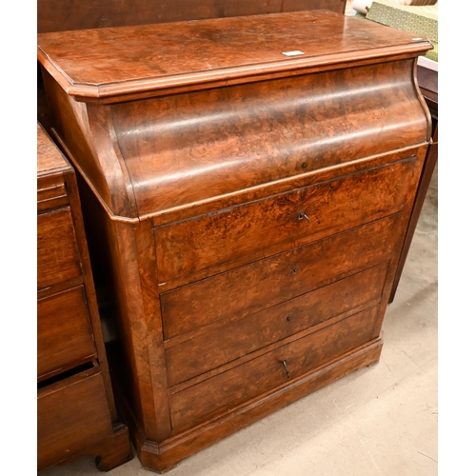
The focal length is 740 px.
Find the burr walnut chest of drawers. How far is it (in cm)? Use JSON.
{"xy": [236, 205], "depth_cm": 171.8}
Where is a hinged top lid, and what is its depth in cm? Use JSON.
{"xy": [212, 50], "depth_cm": 175.5}
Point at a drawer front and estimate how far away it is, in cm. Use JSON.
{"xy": [282, 219], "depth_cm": 181.8}
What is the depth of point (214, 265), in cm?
178.2
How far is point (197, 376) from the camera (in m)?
1.972
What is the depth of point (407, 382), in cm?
239.4
